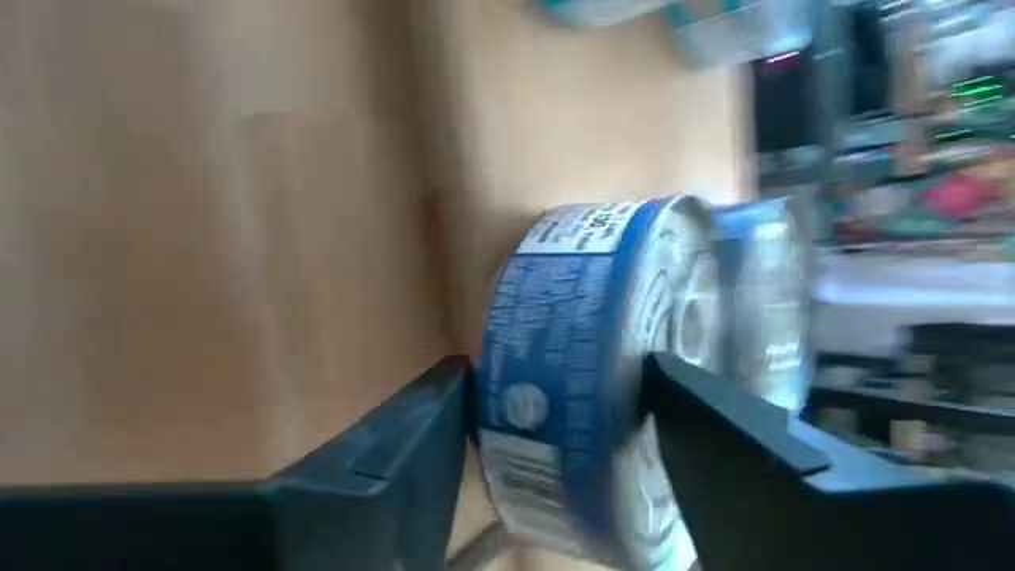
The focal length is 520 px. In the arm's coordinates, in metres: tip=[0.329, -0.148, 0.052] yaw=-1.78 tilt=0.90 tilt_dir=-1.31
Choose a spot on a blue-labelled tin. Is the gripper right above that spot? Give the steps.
Blue-labelled tin: at (608, 279)
Going straight down, the gripper lands at: (385, 350)
Gap right in the picture: about -0.005 m (measured parallel to the ground, though from here the point appears right of the landing spot)
Gap up in the picture: about 0.020 m
Picture right, in the arm's axes = (cos(yaw), sin(yaw)) = (cos(-1.78), sin(-1.78)) = (-0.208, -0.978)
Picture up, in the arm's axes = (-sin(yaw), cos(yaw)) = (0.978, -0.208)
Move = gap right * picture right + gap up * picture up = -0.005 * (-0.208, -0.978) + 0.020 * (0.978, -0.208) = (0.021, 0.001) m
Target = tip + move = (0.329, -0.148) + (0.021, 0.001) = (0.350, -0.147) m
Length of the move = sqrt(0.021^2 + 0.001^2) = 0.021 m
Lined up (within 0.02 m)? 0.021 >= 0.02, so no
